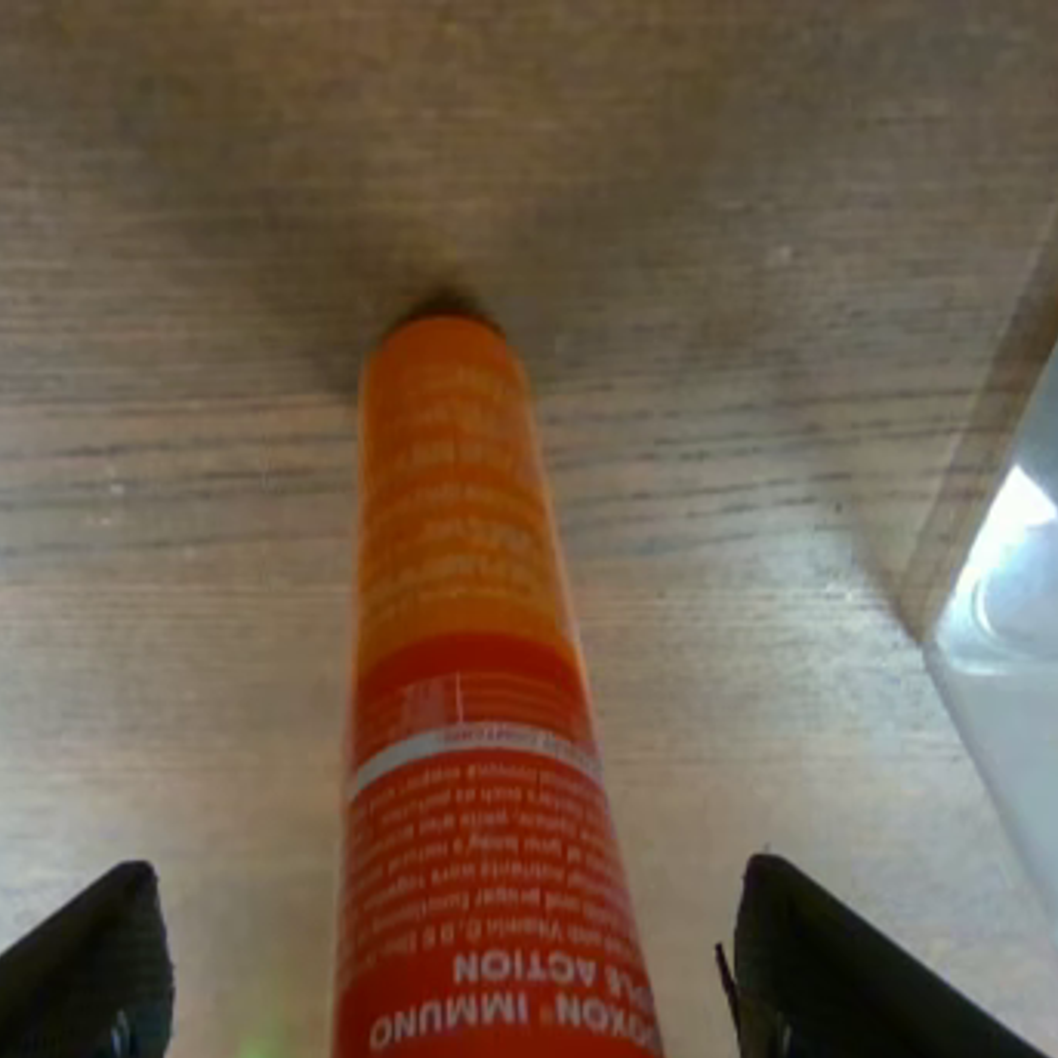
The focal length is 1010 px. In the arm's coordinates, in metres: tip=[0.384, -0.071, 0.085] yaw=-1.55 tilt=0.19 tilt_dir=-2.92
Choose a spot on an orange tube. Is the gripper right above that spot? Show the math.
Orange tube: pixel (495, 1007)
Spot straight below the gripper: (436, 412)
Offset right in the image ≈ 0.002 m
Offset up in the image ≈ 0.018 m, ignoring height (the point only appears below the landing spot because of the viewpoint)
Image right, in the arm's axes = (cos(yaw), sin(yaw)) = (cos(-1.55), sin(-1.55)) = (0.021, -1.000)
Image up, in the arm's axes = (-sin(yaw), cos(yaw)) = (1.000, 0.021)
Move = offset right · image right + offset up · image up = 0.002 · (0.021, -1.000) + 0.018 · (1.000, 0.021) = (0.018, -0.002) m
New position = tip + move = (0.384, -0.071) + (0.018, -0.002) = (0.402, -0.073) m
Length of the move = √(0.018² + (-0.002)²) = 0.018 m
Lined up (within 0.02 m)? 0.018 < 0.02, so yes
